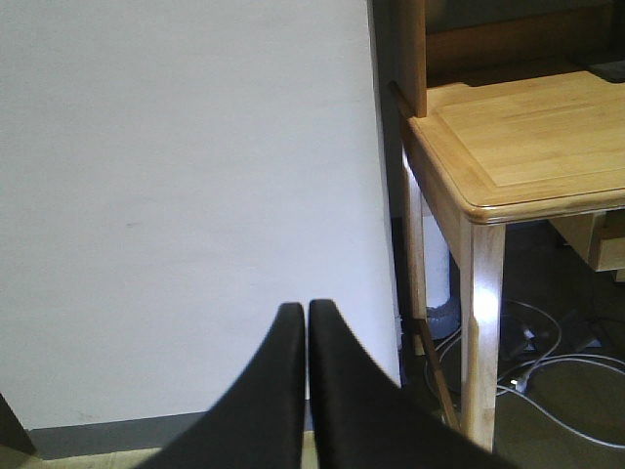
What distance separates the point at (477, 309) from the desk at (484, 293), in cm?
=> 2.7
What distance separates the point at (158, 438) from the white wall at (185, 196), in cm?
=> 67.2
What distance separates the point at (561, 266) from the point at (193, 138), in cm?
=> 125.7
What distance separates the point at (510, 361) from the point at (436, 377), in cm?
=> 29.3
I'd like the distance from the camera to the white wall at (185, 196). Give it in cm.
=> 84.3
